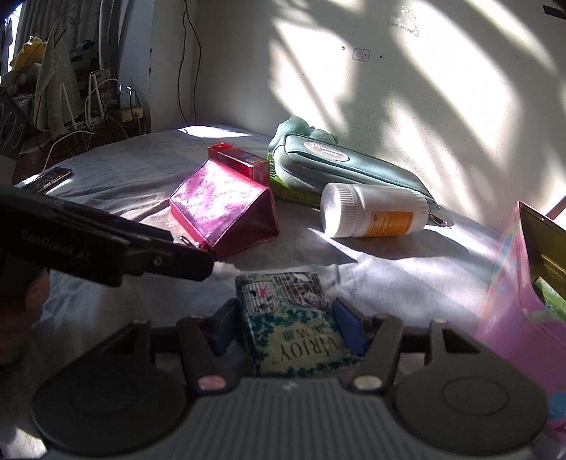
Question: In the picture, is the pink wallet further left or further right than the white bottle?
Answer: left

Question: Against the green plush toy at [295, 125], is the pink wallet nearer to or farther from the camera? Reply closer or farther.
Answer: closer

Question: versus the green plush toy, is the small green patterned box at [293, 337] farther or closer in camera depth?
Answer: closer

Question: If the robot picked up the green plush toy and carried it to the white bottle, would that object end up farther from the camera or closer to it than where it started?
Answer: closer

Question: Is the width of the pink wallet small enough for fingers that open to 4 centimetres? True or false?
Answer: false

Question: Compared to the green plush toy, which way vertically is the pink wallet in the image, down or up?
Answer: down

